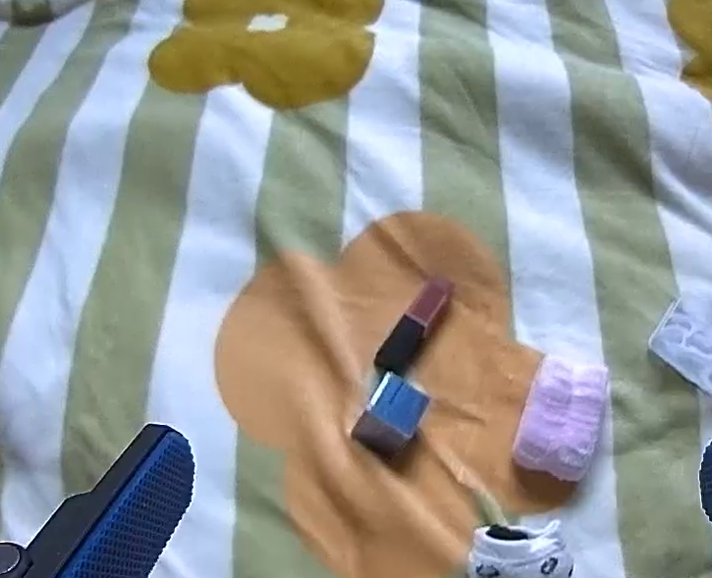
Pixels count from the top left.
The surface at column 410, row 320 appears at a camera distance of 44 centimetres.
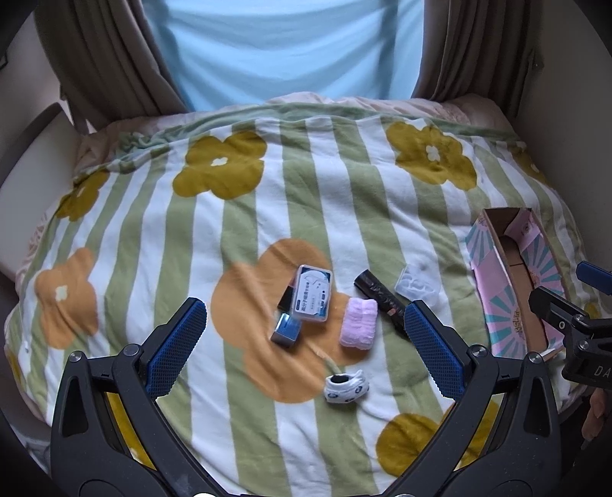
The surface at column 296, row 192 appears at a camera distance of 50 centimetres.
